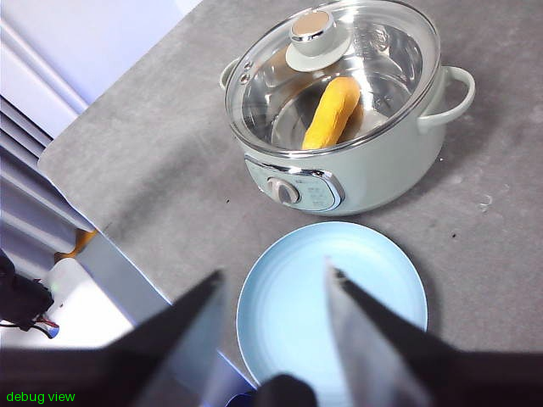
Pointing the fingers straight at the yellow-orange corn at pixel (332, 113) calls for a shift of 66 millimetres to the right and 7 millimetres up.
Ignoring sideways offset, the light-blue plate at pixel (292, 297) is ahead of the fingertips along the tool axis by 253 millimetres.
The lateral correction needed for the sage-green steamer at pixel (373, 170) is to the right.
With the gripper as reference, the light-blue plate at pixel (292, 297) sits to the right.
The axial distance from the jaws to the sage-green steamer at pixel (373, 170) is 254 millimetres.
